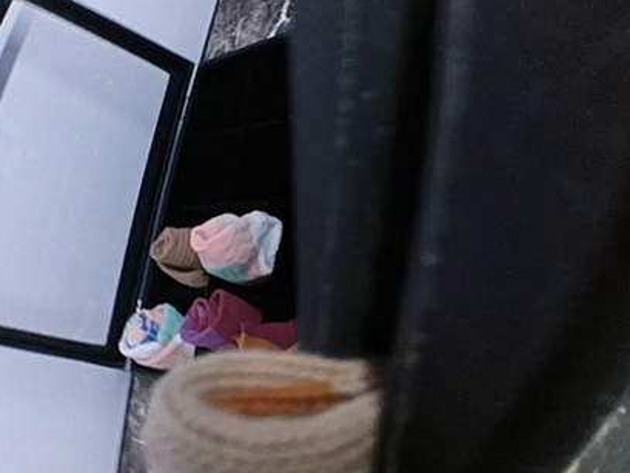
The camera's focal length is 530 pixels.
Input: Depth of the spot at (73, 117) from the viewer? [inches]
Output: approximately 22.5 in
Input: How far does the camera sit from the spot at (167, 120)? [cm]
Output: approximately 56.2 cm
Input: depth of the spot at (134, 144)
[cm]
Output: approximately 62.6 cm
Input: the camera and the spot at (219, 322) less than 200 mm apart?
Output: no
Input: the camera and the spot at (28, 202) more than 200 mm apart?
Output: yes
